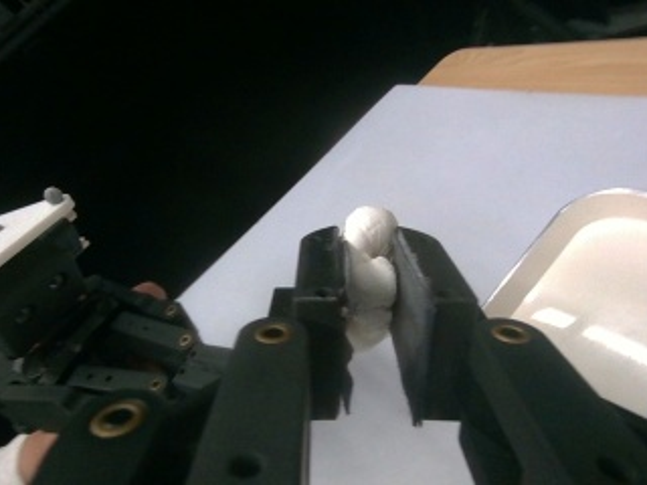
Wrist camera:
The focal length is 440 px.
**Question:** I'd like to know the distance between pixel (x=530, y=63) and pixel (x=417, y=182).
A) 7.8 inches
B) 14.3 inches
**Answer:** A

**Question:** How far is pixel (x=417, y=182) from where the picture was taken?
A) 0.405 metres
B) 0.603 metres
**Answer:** A

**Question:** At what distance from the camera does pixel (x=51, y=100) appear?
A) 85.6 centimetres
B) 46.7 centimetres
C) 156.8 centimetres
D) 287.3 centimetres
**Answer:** A

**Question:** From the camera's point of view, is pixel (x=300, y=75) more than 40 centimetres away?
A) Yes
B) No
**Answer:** A

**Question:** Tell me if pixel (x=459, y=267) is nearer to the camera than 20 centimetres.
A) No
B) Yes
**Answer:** A

